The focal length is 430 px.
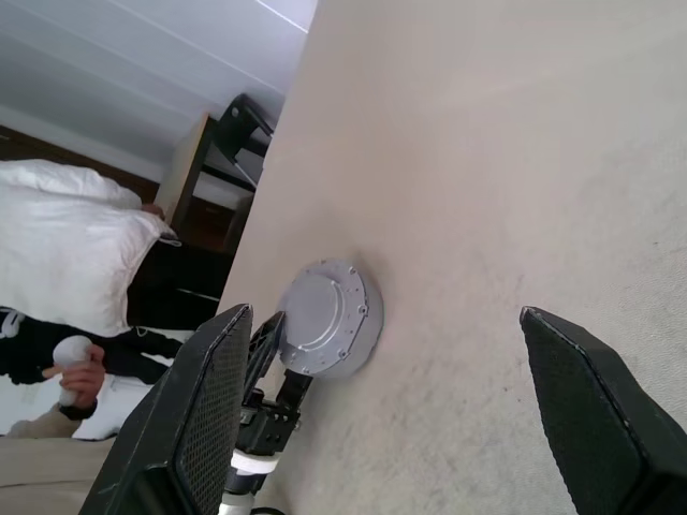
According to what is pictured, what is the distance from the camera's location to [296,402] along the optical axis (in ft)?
1.043

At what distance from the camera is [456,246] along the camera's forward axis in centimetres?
26.4

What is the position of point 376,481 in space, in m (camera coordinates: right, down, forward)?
(0.023, 0.139, 0.255)

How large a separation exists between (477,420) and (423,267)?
0.102 metres

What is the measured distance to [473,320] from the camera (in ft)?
0.775

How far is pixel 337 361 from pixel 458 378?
83 millimetres

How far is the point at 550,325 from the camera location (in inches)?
3.57

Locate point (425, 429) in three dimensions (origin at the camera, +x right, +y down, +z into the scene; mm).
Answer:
(49, 100, 239)

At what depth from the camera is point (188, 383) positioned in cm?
7.2

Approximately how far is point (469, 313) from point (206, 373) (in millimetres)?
192

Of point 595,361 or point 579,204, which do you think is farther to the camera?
point 579,204

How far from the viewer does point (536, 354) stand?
9.6 cm

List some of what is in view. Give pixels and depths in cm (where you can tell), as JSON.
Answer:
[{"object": "flat grey lid", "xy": [322, 310], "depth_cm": 29.4}, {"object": "person", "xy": [74, 364]}]

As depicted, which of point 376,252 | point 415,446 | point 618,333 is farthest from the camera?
point 376,252

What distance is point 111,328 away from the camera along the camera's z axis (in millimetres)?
974

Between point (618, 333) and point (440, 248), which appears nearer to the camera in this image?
point (618, 333)

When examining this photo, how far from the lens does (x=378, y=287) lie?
1.021ft

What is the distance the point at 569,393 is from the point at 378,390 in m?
0.209
